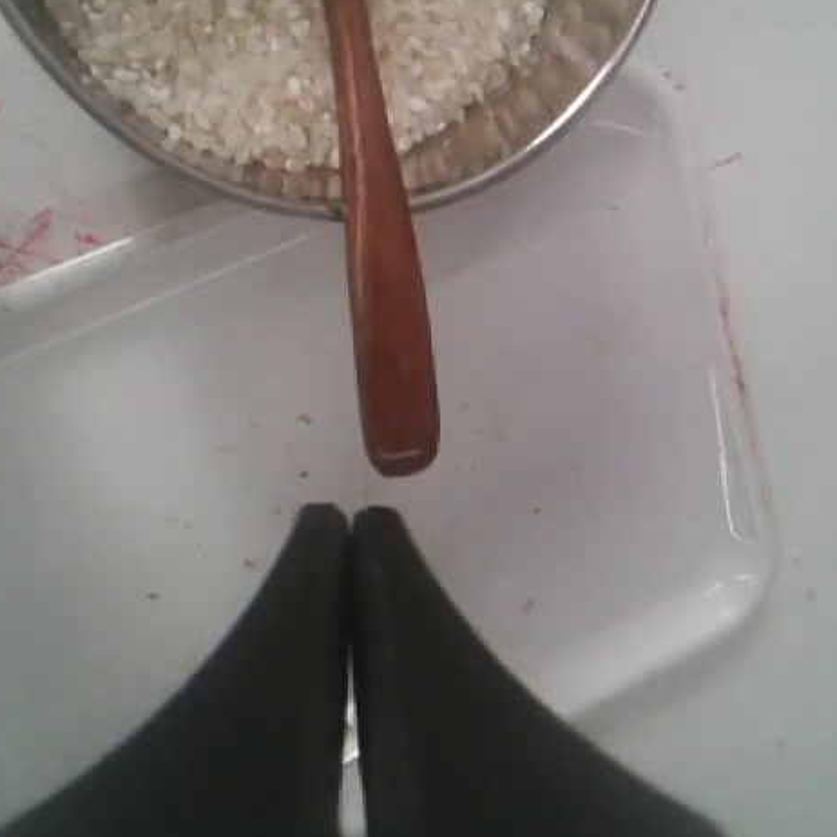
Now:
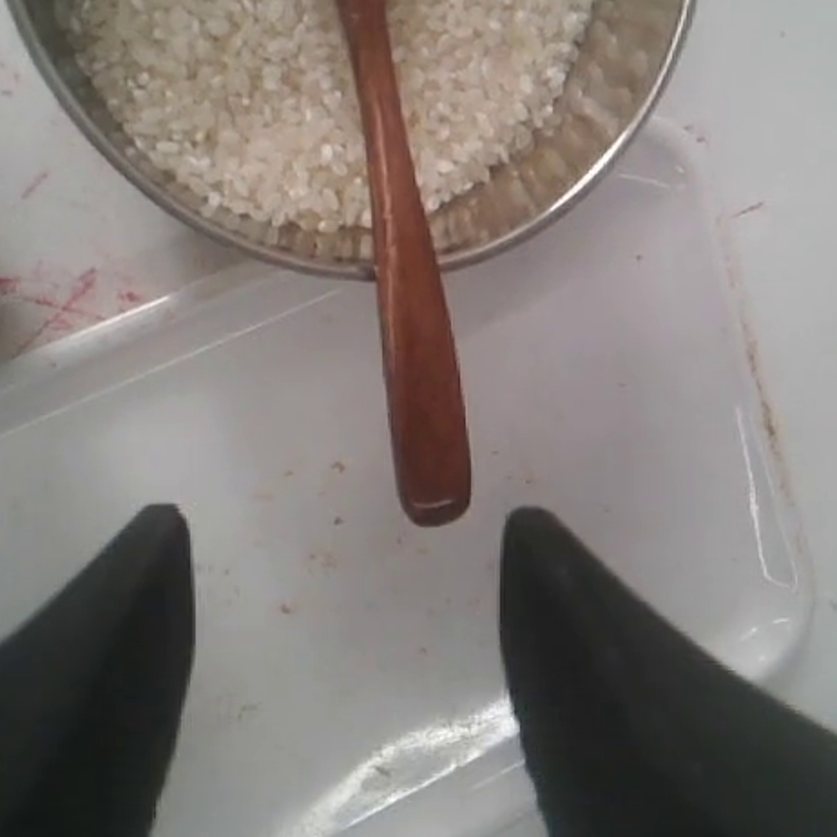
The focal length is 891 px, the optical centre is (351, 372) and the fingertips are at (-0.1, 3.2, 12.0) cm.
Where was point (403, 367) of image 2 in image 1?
[371, 313]
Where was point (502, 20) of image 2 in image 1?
out of view
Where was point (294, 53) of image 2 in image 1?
out of view
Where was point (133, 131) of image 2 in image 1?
[88, 58]
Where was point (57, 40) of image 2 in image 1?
out of view
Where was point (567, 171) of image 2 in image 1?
[543, 111]
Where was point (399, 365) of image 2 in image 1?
[366, 310]
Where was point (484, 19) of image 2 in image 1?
out of view
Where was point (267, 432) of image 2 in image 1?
[231, 382]
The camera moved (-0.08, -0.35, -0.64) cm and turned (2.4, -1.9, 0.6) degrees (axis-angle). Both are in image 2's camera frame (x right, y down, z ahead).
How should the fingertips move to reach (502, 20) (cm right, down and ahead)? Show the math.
In image 1: out of view, so can't triangulate
Depth by eye ≈ 20.9 cm
Right of the camera = (x − centre x) × depth / focal length = (502 − 351) × 20.9 / 891 = 3.5 cm
Down from the camera = (y − centre y) × depth / focal length = (20 − 372) × 20.9 / 891 = -8.3 cm
From the fingertips = (right, down, depth) − fingertips = (3.5, -8.3, 20.9) − (-0.1, 3.2, 12.0) = (3.6, -11.5, 8.9) cm
Between the fingers? no
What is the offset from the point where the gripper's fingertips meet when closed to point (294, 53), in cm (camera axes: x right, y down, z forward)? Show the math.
In image 1: out of view, so can't triangulate
Depth by eye ≈ 19.3 cm
Right of the camera = (x − centre x) × depth / focal length = (294 − 351) × 19.3 / 891 = -1.2 cm
Down from the camera = (y − centre y) × depth / focal length = (53 − 372) × 19.3 / 891 = -6.9 cm
From the fingertips = (right, down, depth) − fingertips = (-1.2, -6.9, 19.3) − (-0.1, 3.2, 12.0) = (-1.1, -10.1, 7.3) cm
Between the fingers? no
